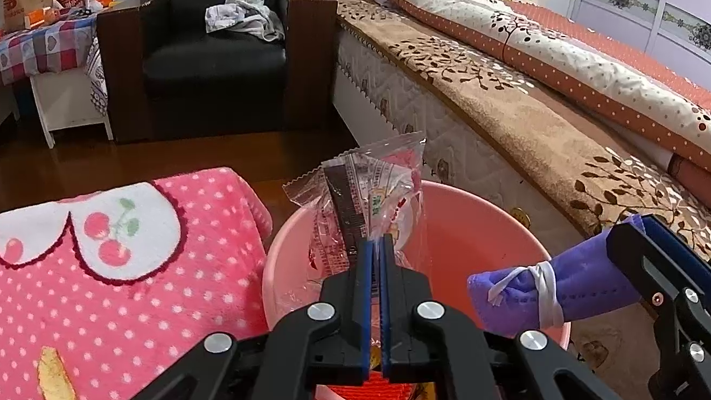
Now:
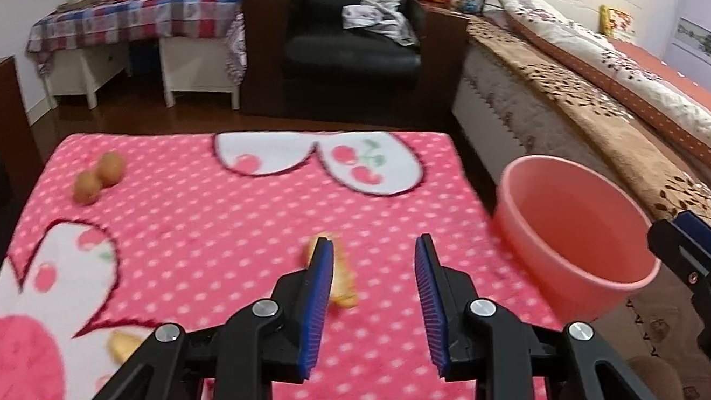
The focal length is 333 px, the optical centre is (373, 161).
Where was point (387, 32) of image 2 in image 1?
[251, 29]
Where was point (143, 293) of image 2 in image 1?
out of view
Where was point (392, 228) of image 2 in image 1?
[129, 333]
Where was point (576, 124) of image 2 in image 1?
[457, 106]
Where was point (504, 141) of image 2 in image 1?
[383, 133]
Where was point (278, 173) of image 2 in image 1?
[34, 260]
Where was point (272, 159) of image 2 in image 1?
[32, 242]
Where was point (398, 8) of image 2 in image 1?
[265, 1]
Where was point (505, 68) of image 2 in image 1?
[375, 49]
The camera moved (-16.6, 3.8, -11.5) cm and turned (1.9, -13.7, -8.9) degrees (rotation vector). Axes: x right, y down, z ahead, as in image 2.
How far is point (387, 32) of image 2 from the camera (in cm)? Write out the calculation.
Same point in image 1: (251, 29)
Lens distortion: too large to triangulate
Estimated depth ≈ 136.9 cm
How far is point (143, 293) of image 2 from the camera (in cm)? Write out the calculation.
Same point in image 1: out of view, so can't triangulate
Estimated depth ≈ 19.9 cm
